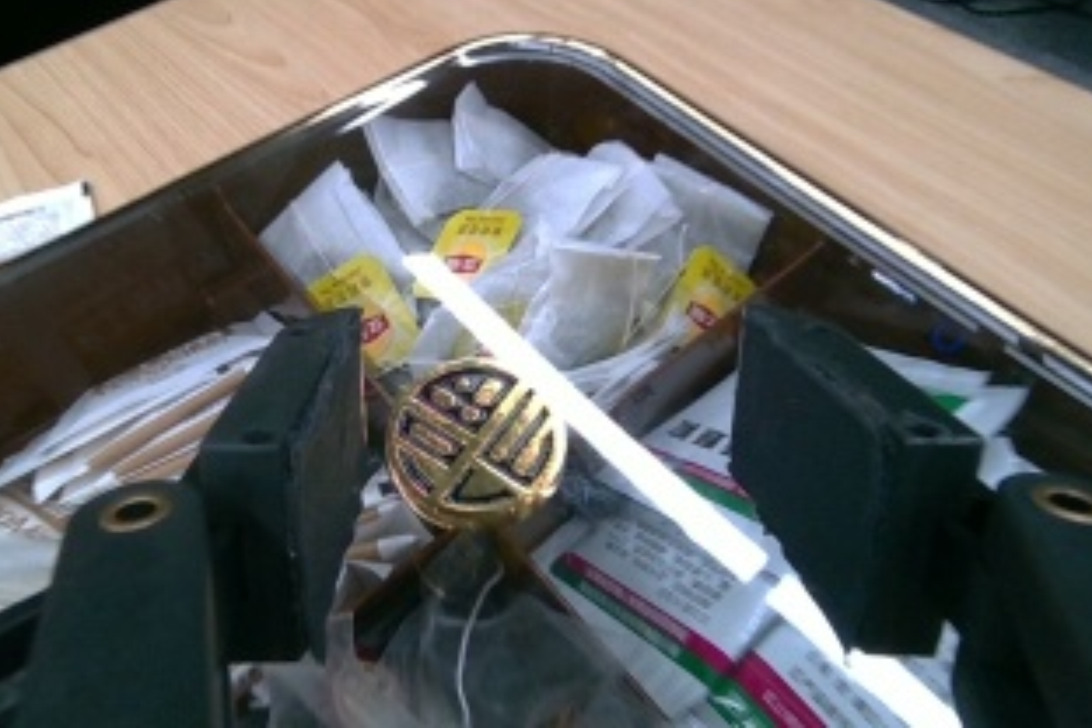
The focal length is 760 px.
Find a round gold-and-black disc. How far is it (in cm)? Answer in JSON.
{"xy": [477, 439], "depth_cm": 13.8}
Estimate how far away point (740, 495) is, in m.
0.171
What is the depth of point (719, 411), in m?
0.199
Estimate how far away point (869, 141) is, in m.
0.312
